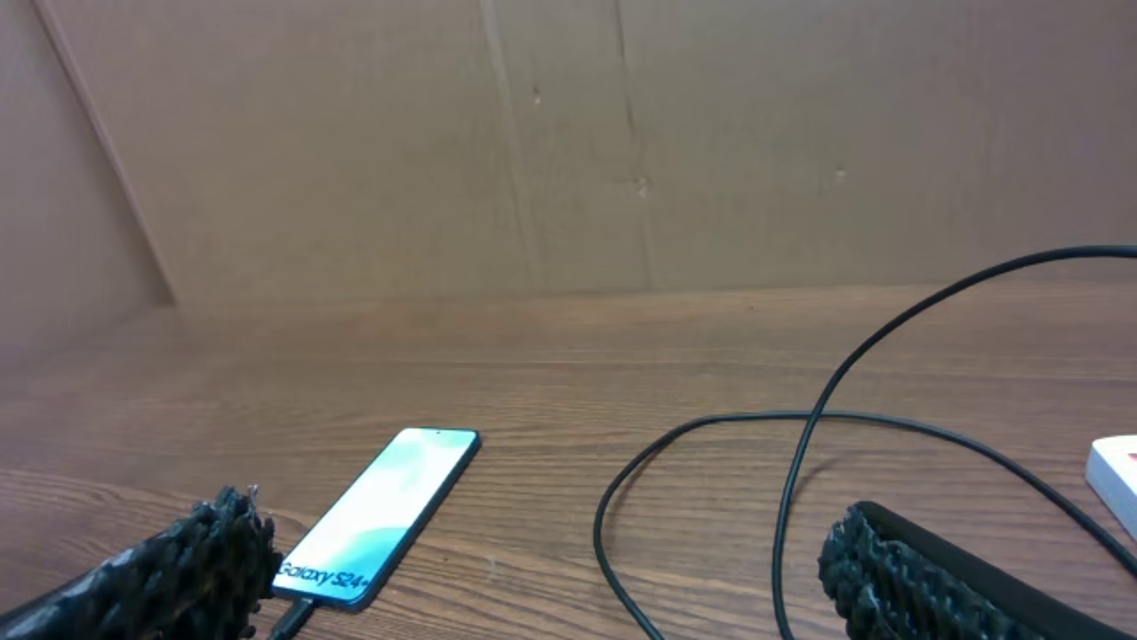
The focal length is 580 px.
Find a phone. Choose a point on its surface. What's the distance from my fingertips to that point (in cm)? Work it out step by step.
Where the fingertips would meet: at (562, 529), depth ≈ 9.5 cm
Phone: at (341, 562), depth ≈ 34.7 cm
Ahead = object depth - fingertip depth = 34.7 - 9.5 = 25.2 cm
Right of the fingertips ≈ -13.4 cm
Down from the fingertips ≈ 11.3 cm
Straight-line distance = sqrt(ahead^2 + right^2 + down^2) = sqrt(25.2^2 + (-13.4)^2 + 11.3^2) = 30.7 cm
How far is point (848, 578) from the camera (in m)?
0.09
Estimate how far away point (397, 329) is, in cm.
69.3
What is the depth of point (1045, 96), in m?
0.46
